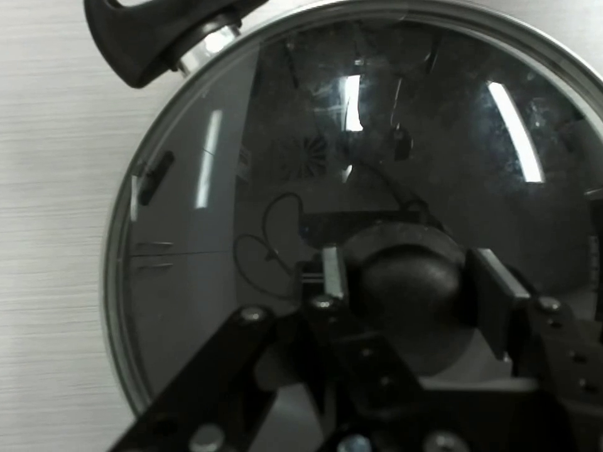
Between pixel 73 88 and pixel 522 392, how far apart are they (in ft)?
1.053

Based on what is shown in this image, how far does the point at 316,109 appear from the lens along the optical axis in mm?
192

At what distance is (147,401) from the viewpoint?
0.209 m

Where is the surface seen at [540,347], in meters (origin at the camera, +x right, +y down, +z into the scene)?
(0.053, 0.027, 0.100)

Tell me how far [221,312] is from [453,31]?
0.153 metres

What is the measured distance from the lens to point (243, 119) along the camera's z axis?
19.5cm

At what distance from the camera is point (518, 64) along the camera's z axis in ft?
0.610

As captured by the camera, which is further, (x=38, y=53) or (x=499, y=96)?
(x=38, y=53)

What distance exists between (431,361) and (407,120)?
0.097m

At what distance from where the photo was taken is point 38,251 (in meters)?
0.323

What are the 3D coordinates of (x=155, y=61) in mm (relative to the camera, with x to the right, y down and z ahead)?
(-66, -75, 212)

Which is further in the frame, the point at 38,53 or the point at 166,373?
the point at 38,53

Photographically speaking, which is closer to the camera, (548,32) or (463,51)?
(463,51)

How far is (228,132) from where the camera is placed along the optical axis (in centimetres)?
19.6

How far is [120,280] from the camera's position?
0.672 ft

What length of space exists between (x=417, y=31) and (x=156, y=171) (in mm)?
123

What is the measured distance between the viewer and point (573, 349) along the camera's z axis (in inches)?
3.87

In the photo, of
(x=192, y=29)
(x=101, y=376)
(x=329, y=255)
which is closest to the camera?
(x=329, y=255)

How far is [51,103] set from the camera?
31.5 cm

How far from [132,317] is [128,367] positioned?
2.3 centimetres

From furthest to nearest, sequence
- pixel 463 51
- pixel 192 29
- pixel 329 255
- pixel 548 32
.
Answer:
pixel 548 32
pixel 192 29
pixel 463 51
pixel 329 255

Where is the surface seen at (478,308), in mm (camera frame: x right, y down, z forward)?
(60, 28, 154)

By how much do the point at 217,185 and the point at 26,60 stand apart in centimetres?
20.8
